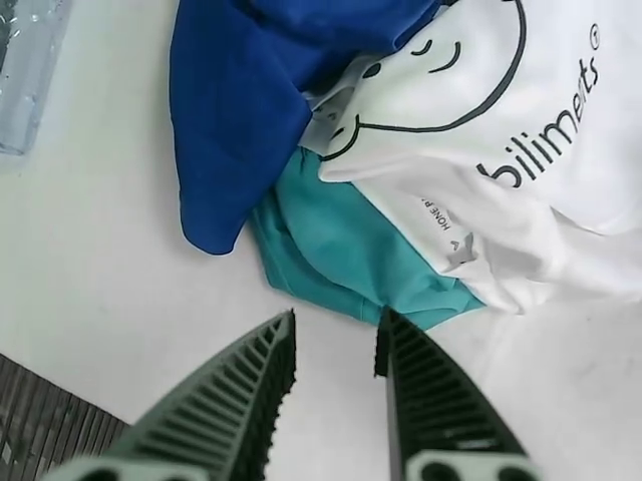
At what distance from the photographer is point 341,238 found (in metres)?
0.26

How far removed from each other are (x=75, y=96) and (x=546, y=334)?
0.35 metres

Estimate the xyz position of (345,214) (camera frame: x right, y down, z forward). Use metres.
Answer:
(0.013, -0.014, 0.250)

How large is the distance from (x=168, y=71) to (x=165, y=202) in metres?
0.09

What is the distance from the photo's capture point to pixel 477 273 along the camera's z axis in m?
0.23

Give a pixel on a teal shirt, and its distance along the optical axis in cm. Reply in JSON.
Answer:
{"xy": [351, 252], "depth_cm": 25.4}

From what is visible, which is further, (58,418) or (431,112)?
(58,418)

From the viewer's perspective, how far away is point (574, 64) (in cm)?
20.2

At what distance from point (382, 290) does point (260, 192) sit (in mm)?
87

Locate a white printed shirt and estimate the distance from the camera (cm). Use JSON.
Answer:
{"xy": [502, 150], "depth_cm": 18.3}

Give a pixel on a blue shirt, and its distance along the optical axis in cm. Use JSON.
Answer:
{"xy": [242, 111], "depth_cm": 23.8}

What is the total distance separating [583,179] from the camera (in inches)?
7.86

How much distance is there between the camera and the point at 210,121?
0.803 feet

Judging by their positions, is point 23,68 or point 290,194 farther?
point 23,68

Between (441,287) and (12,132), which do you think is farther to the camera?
(12,132)

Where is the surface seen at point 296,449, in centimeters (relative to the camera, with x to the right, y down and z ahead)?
(-1.7, 13.6, 29.7)

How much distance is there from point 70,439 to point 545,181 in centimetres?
141.4

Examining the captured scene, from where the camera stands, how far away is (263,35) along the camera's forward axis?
23.3 cm

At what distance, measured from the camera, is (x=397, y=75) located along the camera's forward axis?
0.20 m

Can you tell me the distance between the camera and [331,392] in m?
0.29
